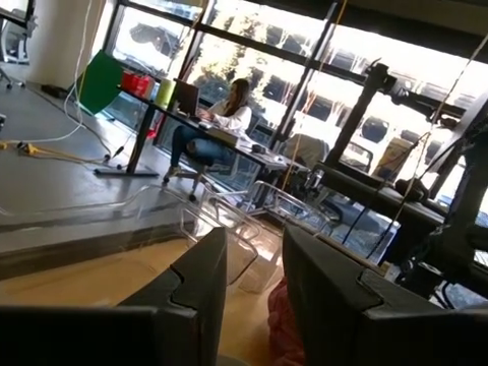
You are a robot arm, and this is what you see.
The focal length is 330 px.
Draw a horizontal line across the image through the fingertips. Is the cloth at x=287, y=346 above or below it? In the image, the cloth at x=287, y=346 is below the fingertips.
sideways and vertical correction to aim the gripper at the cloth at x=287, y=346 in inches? Jog 2.7 inches to the right and 9.3 inches down.
